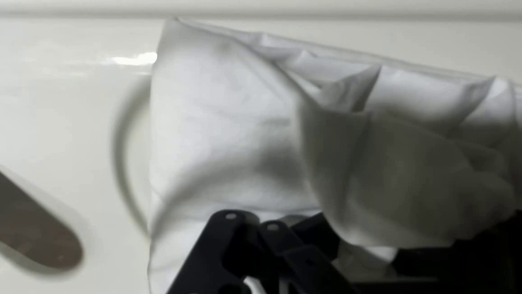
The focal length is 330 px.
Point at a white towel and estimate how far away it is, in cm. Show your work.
Pixel: (303, 129)
Opposite edges: (150, 169), (491, 225)
Apparent size = √((491 − 150)² + (225 − 169)²) = 346 px
True size ≈ 14.4 cm
Depth = focal length × true size ÷ apparent size = 330 × 14.4 ÷ 346 = 13.7 cm
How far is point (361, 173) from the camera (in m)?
0.142
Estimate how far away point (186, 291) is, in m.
0.092
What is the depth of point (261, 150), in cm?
14.6
